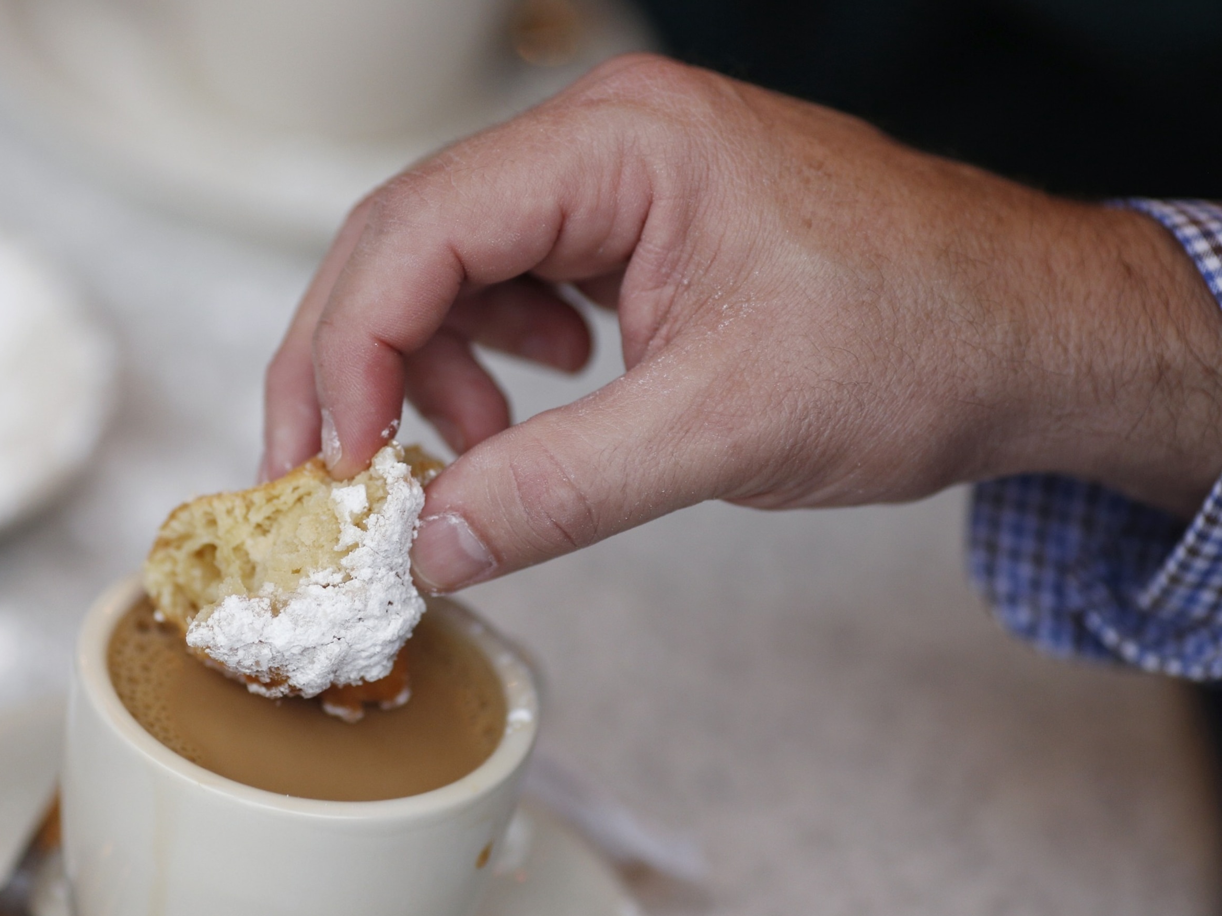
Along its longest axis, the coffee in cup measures 7.0 centimeters.
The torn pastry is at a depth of 35.3 centimeters.
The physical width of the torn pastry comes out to 4.5 centimeters.
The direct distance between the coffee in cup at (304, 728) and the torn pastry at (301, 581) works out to 3.1 centimeters.
